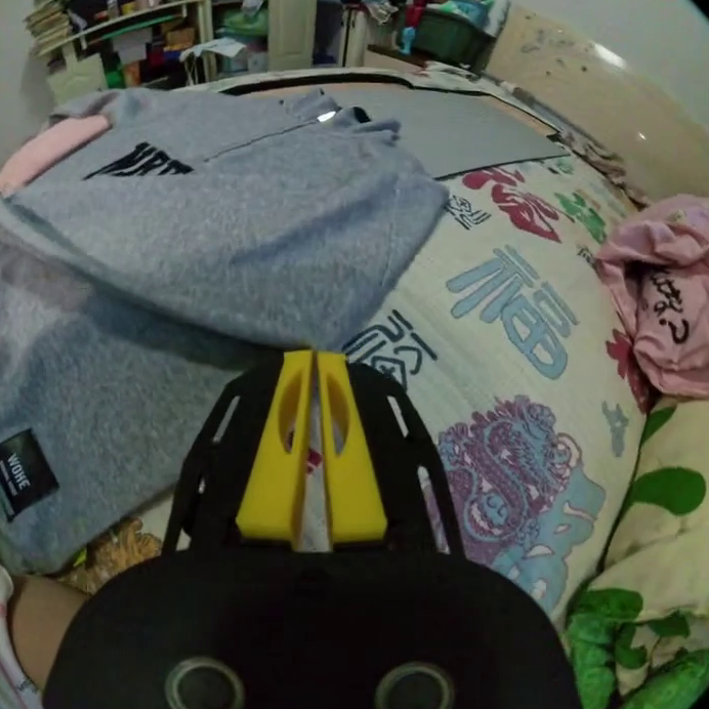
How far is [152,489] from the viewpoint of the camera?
22.2cm

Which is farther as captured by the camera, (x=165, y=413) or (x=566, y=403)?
(x=566, y=403)

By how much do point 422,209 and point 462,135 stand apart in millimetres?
555

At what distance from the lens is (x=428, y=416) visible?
0.980 feet

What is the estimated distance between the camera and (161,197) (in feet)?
1.162

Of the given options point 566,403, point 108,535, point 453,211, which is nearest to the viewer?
point 108,535

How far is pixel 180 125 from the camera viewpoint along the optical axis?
0.495 m

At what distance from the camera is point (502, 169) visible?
2.121 feet

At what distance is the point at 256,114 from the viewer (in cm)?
54.5

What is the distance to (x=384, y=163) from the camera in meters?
0.479

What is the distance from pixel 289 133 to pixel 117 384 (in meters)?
0.584

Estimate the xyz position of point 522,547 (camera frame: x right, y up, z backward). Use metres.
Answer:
(0.194, -0.209, -0.255)

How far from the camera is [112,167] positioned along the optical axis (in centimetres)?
40.0

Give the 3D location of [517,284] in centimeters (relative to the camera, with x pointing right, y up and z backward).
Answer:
(26.4, 11.1, -42.6)

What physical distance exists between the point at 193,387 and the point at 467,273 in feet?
1.286

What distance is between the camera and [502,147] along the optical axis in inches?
29.67

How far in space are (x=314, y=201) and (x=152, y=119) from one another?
0.638 metres

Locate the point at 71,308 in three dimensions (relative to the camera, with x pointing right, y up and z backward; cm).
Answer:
(-35.6, 6.2, -25.3)

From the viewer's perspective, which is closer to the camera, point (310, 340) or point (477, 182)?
point (310, 340)

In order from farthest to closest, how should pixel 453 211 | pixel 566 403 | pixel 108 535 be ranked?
pixel 453 211 → pixel 566 403 → pixel 108 535

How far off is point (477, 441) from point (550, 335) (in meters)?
0.227

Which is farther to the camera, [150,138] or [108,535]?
[150,138]

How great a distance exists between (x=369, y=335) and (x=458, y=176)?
1.603 ft
